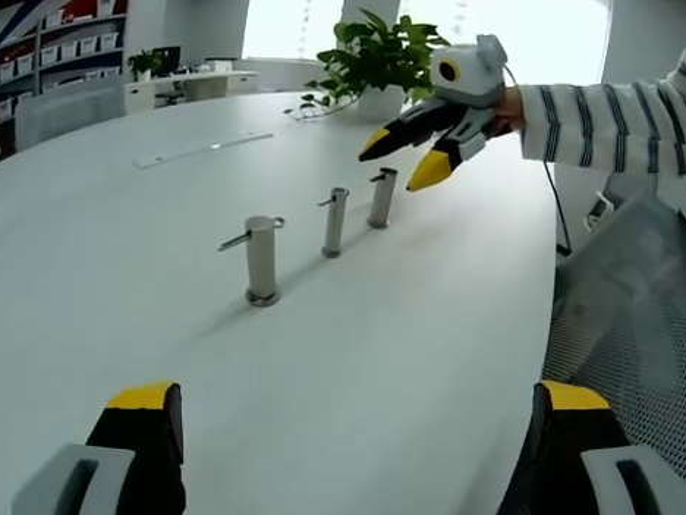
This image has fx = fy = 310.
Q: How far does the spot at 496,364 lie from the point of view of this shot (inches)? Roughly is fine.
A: ~8in
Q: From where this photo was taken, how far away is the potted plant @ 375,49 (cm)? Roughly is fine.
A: ~74cm
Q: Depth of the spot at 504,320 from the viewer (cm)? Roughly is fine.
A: ~24cm
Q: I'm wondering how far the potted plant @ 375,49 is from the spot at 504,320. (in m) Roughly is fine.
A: ~0.82m
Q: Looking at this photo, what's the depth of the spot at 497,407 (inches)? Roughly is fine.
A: ~7in
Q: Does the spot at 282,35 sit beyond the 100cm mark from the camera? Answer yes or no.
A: yes
